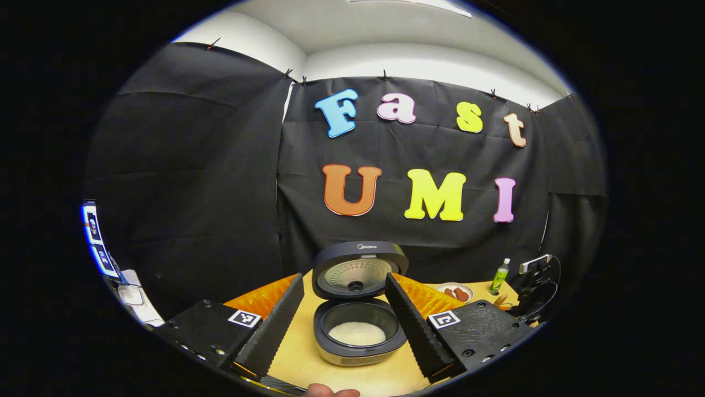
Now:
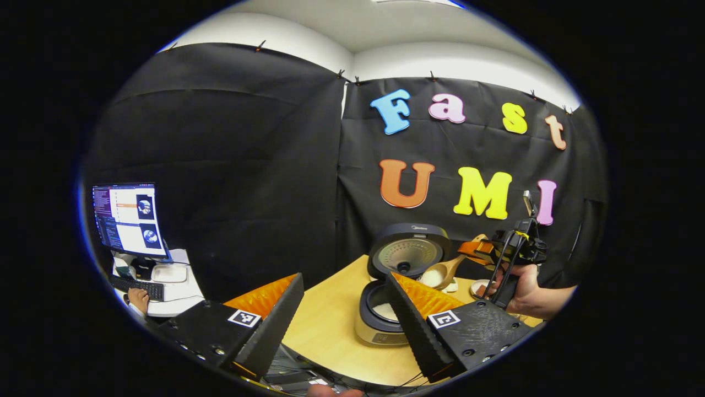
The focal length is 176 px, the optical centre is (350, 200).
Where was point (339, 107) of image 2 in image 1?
[281, 109]
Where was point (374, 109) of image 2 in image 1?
[318, 110]
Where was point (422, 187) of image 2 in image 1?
[369, 192]
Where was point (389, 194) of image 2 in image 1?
[333, 202]
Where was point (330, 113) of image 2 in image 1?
[270, 115]
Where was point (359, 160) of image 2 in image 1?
[301, 166]
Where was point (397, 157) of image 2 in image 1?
[341, 162]
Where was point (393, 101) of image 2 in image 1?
[339, 102]
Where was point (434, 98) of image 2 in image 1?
[383, 98]
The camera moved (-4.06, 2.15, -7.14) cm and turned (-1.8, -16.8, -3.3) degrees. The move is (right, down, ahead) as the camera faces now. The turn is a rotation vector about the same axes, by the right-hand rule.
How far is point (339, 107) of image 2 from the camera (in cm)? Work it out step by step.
Same point in image 1: (281, 109)
Lens distortion: too large to triangulate
Depth by eye ≈ 99.0 cm
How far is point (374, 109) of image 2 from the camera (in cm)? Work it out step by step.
Same point in image 1: (318, 110)
Lens distortion: too large to triangulate
Depth by eye ≈ 97.9 cm
